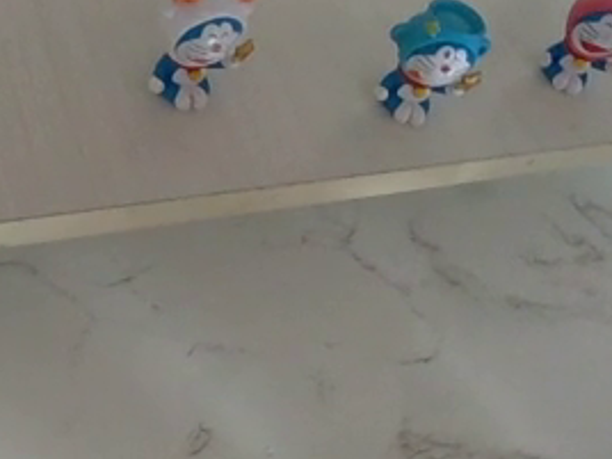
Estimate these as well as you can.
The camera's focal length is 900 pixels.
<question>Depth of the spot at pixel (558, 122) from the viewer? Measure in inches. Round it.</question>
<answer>about 16 in</answer>
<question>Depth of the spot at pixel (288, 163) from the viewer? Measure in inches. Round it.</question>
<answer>about 13 in</answer>
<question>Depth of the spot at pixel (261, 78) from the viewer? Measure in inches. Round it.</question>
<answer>about 14 in</answer>
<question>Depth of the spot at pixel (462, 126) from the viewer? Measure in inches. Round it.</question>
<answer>about 15 in</answer>
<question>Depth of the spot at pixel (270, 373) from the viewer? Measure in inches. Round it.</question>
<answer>about 14 in</answer>
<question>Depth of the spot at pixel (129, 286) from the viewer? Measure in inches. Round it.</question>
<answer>about 14 in</answer>
